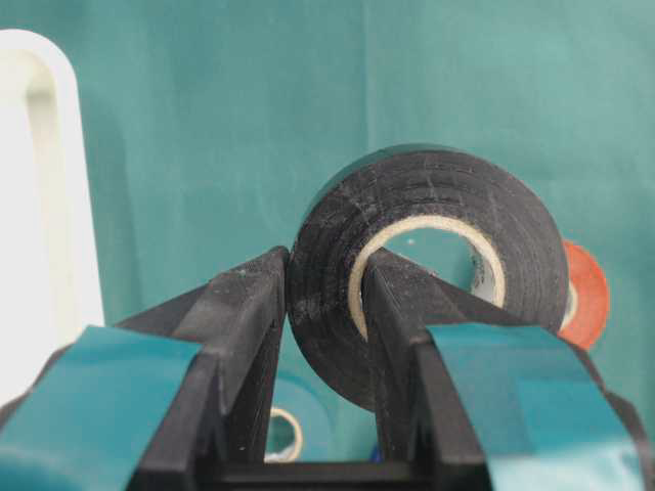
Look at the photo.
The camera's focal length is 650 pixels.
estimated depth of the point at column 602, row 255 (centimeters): 39.8
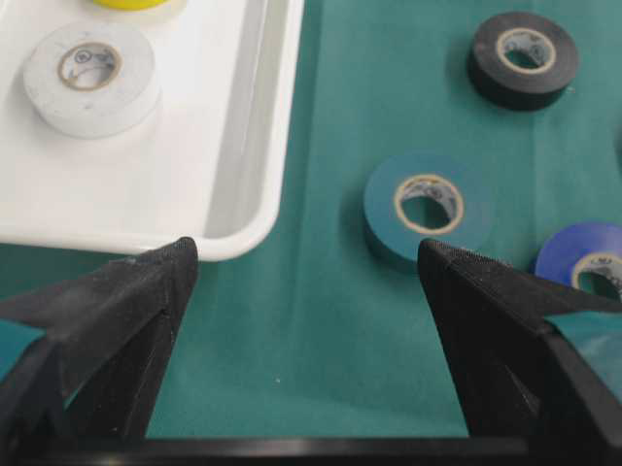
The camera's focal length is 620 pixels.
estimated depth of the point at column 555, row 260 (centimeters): 32.1
